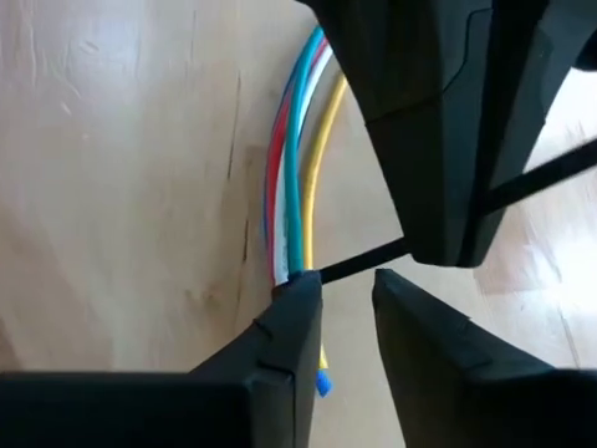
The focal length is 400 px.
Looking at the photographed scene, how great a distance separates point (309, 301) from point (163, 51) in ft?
0.43

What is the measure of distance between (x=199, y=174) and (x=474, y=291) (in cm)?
11.2

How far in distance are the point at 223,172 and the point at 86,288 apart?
0.194 feet

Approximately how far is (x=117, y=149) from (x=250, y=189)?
4.8 centimetres

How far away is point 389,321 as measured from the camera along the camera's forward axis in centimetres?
8.8

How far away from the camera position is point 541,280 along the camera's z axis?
0.16 metres

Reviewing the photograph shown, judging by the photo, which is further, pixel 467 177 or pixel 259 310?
pixel 259 310

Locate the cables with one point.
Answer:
(291,162)

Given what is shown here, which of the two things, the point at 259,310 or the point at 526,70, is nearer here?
the point at 526,70

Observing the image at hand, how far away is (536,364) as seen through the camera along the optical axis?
0.192 feet

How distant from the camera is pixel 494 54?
65mm

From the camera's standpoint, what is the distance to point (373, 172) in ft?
0.52

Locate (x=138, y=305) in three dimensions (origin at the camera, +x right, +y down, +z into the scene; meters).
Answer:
(-0.050, 0.025, 0.129)

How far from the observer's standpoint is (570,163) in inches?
2.65

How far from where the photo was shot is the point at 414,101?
0.07 m

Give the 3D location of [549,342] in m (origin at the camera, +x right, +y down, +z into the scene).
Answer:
(0.097, 0.046, 0.149)

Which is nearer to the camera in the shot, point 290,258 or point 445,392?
point 445,392

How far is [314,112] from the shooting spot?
0.17 meters
